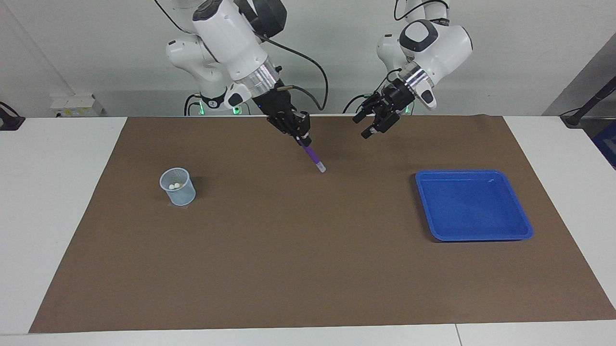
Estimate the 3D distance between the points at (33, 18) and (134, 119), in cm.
90.3
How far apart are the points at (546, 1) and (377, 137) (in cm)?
126.6
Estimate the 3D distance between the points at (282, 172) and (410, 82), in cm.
53.7
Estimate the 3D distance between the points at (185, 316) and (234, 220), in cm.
30.0
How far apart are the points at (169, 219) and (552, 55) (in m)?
2.275
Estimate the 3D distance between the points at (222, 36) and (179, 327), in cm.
72.0
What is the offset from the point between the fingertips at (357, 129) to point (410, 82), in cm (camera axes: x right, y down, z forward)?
11.5, -10.1, -9.8
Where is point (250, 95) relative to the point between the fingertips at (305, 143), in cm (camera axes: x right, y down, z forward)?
-11.0, -8.3, -14.2
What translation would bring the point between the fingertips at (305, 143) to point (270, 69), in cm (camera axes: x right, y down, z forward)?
-6.8, -13.2, -15.5
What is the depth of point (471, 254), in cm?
90.3
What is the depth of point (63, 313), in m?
0.790
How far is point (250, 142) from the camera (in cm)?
115.1
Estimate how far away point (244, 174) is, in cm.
106.8
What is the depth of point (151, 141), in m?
1.146
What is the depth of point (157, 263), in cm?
87.8
